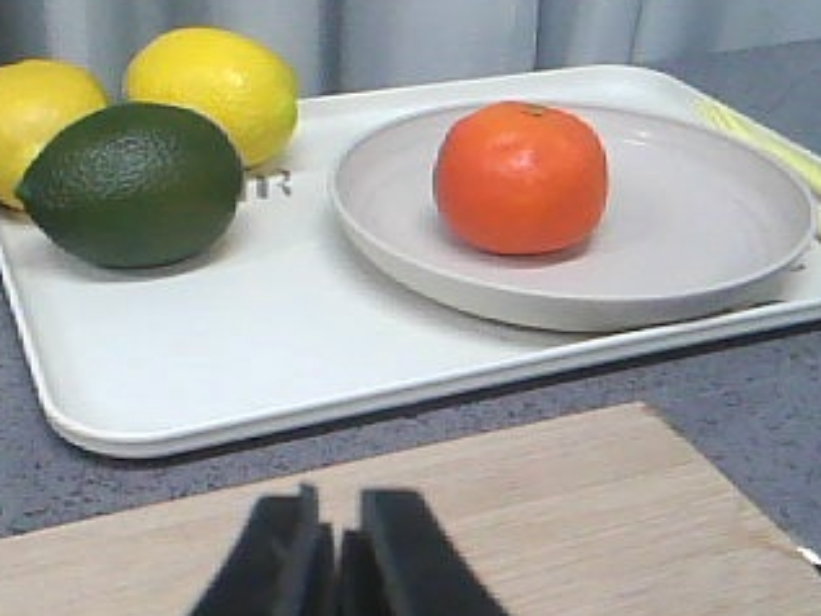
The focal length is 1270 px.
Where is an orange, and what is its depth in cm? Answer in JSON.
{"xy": [521, 174], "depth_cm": 48.6}
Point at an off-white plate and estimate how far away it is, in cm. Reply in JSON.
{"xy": [705, 221], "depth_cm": 56.2}
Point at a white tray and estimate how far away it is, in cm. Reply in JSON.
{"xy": [273, 335], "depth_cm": 46.7}
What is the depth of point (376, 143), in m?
0.577
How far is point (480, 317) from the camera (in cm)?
48.2
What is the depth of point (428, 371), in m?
0.448
